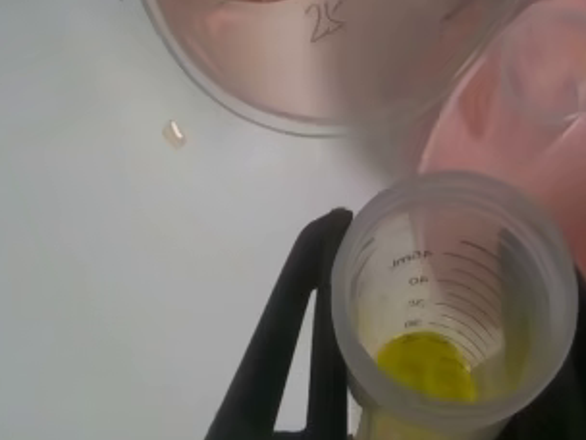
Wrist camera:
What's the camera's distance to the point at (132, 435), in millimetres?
327

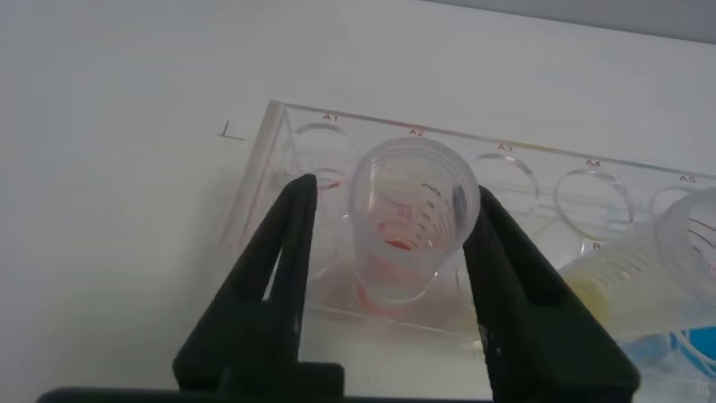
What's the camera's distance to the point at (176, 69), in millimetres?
258

